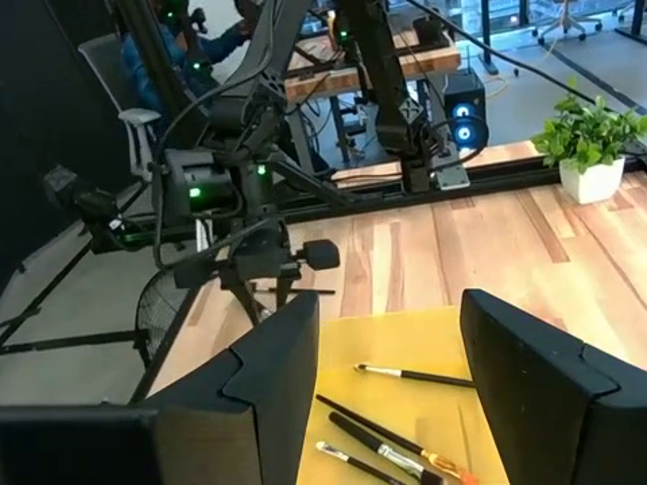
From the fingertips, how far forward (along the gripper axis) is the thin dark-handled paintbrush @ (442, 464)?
Still 195 mm.
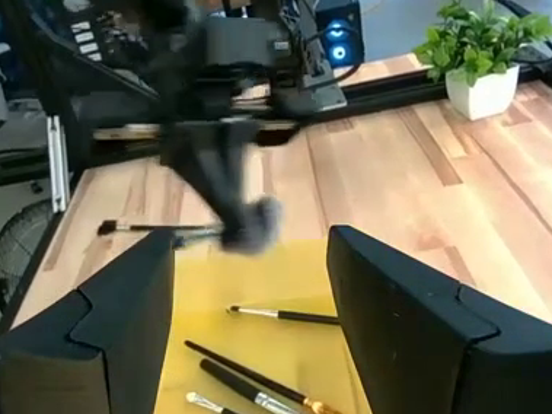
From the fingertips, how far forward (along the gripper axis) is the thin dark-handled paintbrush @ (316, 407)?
Still 192 mm.
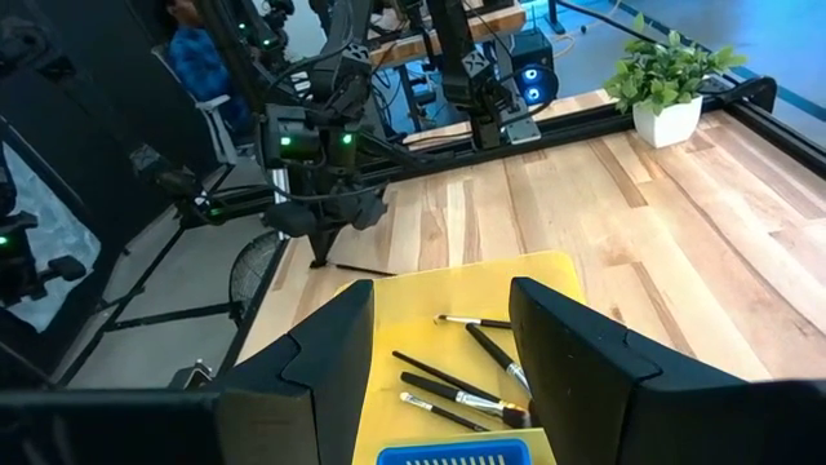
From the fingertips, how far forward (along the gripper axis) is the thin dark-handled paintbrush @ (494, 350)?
Still 254 mm.
